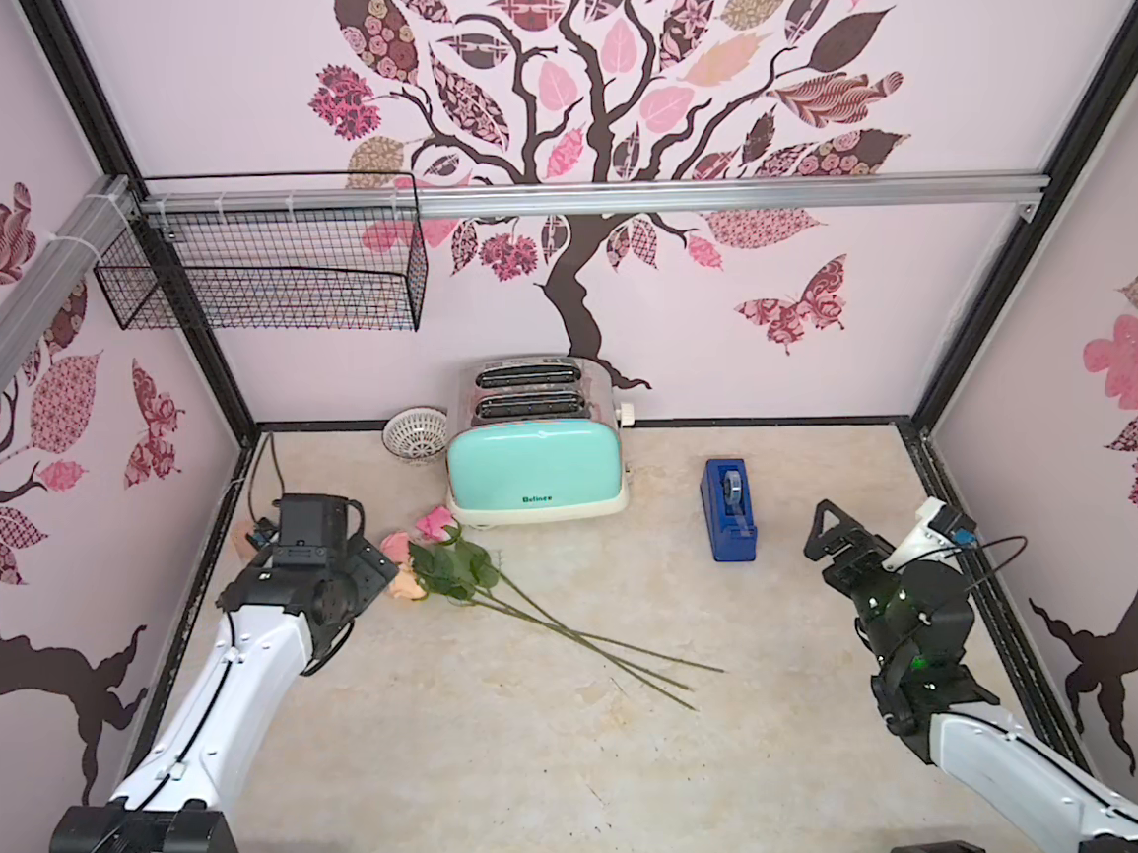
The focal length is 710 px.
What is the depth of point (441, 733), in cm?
90.0
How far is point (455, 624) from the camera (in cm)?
98.9
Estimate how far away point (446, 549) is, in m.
1.060
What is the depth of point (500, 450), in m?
1.002
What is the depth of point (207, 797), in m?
0.427
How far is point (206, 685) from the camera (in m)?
0.501
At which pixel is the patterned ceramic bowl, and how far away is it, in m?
(414, 432), 1.190 m
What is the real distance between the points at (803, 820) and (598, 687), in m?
0.284
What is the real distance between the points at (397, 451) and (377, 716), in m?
0.434
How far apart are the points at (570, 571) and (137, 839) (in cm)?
68.0
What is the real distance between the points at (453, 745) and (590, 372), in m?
0.543
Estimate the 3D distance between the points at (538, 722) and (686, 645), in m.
0.225
